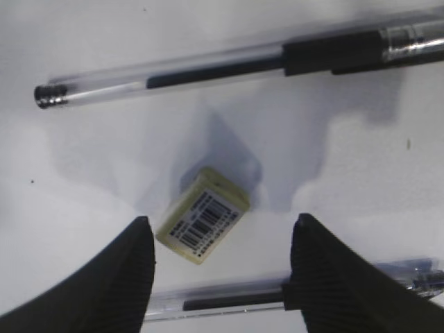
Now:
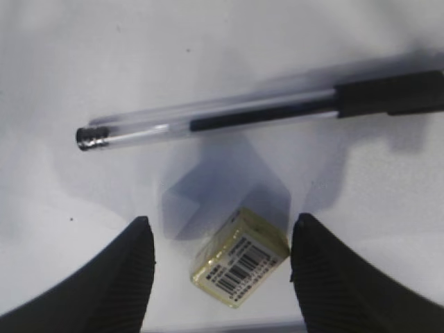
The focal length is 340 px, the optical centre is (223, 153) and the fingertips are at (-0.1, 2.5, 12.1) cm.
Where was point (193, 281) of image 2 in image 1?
[158, 237]
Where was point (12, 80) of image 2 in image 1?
out of view
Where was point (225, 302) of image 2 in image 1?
[189, 257]
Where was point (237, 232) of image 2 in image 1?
[199, 187]
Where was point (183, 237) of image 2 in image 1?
[149, 196]
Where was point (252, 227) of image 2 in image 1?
[212, 182]
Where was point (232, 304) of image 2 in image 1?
[196, 260]
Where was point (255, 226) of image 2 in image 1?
[216, 181]
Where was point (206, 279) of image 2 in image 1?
[170, 235]
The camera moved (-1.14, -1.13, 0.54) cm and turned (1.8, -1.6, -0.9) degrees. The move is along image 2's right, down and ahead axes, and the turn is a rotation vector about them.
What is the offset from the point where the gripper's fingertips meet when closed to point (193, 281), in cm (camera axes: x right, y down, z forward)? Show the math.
Match in image 1: (158, 237)
Lens distortion: small
With the camera's turn undone = (158, 237) rotated by (-1.8, 1.6, 0.9) degrees = (166, 247)
Shift in y = 247 − 281 = -34 px
Pixels from centre = 247 − 153 = 94 px
Depth = (focal length × move down − pixels from centre × move ahead) ÷ shift = (340 × (-1.13) − 94 × 0.54) ÷ (-34) = (-384.2 − 50.76) ÷ (-34) = -434.96 ÷ (-34) = 12.8 cm
Right of the camera = (x − centre x) × depth ÷ focal length = (193 − 223) × 12.8 ÷ 340 = -1.1 cm
Down from the camera = (y − centre y) × depth ÷ focal length = (281 − 153) × 12.8 ÷ 340 = 4.8 cm
Offset = (right, down, depth) − fingertips = (-1.1, 4.8, 12.8) − (-0.1, 2.5, 12.1) = (-1.0, 2.3, 0.7) cm
Between the fingers? no
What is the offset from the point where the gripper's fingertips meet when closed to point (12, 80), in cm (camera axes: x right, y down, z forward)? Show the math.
Match in image 1: out of view, so can't triangulate
Estimated depth ≈ 11.2 cm
Right of the camera = (x − centre x) × depth ÷ focal length = (12 − 223) × 11.2 ÷ 340 = -7.0 cm
Down from the camera = (y − centre y) × depth ÷ focal length = (80 − 153) × 11.2 ÷ 340 = -2.4 cm
Offset = (right, down, depth) − fingertips = (-7.0, -2.4, 11.2) − (-0.1, 2.5, 12.1) = (-6.9, -4.9, -0.9) cm
Between the fingers? no
